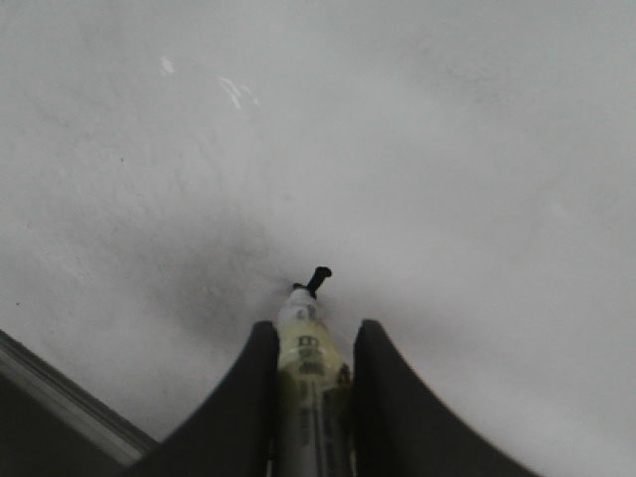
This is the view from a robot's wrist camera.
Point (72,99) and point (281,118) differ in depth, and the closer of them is point (281,118).
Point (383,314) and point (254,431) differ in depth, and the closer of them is point (254,431).
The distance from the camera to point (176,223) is 197 millimetres.
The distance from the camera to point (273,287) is 188 millimetres.
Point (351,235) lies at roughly 174 millimetres from the camera.
